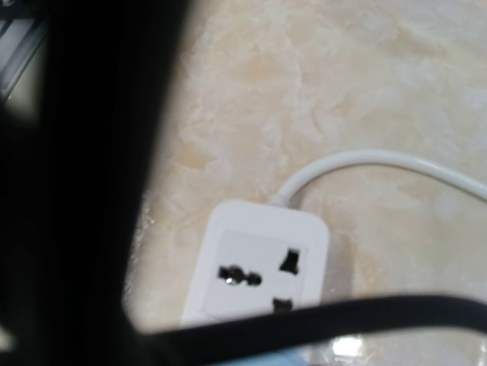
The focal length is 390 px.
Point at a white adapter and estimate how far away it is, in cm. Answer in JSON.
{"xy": [261, 264], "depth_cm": 14.4}
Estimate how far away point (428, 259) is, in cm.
17.0
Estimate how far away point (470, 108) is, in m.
0.209
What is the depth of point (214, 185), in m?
0.196
